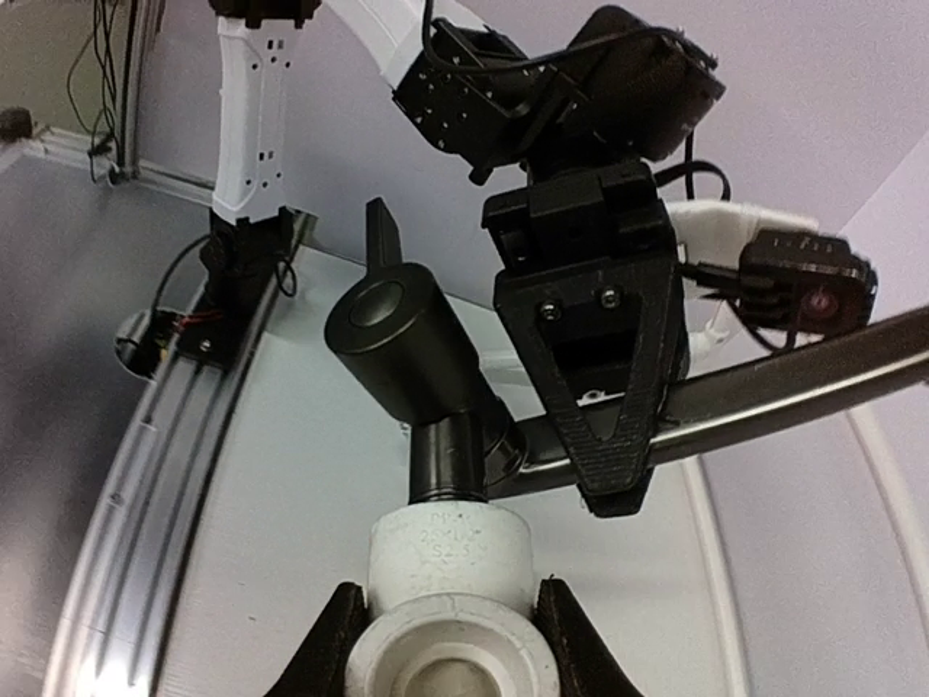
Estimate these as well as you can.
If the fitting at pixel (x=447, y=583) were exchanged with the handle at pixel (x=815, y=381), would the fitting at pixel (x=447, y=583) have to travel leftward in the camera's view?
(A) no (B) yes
A
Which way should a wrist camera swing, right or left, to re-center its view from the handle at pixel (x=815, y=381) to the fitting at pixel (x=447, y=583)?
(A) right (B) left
B
